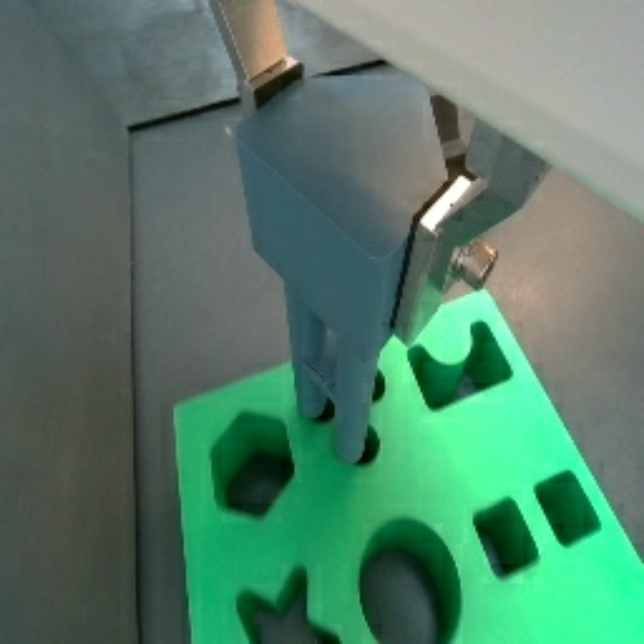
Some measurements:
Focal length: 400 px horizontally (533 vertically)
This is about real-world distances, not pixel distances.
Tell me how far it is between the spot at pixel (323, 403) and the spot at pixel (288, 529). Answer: 5.7 centimeters
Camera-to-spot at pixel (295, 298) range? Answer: 17.8 centimeters
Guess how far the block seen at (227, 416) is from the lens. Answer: 25.4 centimeters
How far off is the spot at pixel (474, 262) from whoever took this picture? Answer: 11.3 centimeters
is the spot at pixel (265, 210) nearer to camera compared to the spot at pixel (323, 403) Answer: Yes
